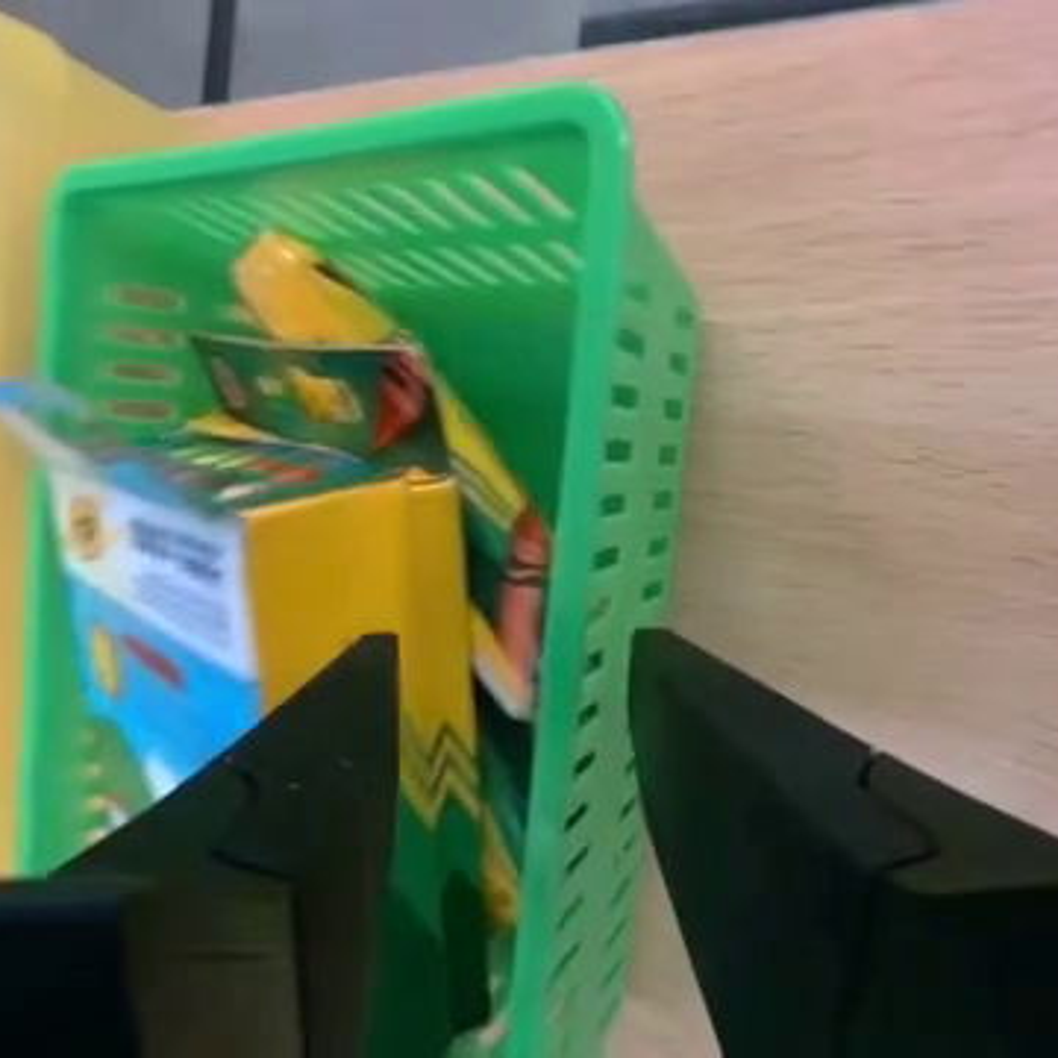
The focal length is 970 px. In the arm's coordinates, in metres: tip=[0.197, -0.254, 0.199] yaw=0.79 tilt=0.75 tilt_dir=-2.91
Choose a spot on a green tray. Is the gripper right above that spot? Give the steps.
Green tray: pixel (462, 201)
Going straight down, the gripper lands at: (580, 674)
Error right in the image ≈ -0.023 m
Error up in the image ≈ 0.064 m
Image right, in the arm's axes = (cos(yaw), sin(yaw)) = (cos(0.79), sin(0.79)) = (0.704, 0.710)
Image up, in the arm's axes = (-sin(yaw), cos(yaw)) = (-0.710, 0.704)
Move = error right * image right + error up * image up = -0.023 * (0.704, 0.710) + 0.064 * (-0.710, 0.704) = (-0.062, 0.029) m
Target = tip + move = (0.197, -0.254) + (-0.062, 0.029) = (0.135, -0.225) m
Length of the move = sqrt((-0.062)^2 + 0.029^2) = 0.068 m
Lined up (within 0.02 m)? 0.068 >= 0.02, so no
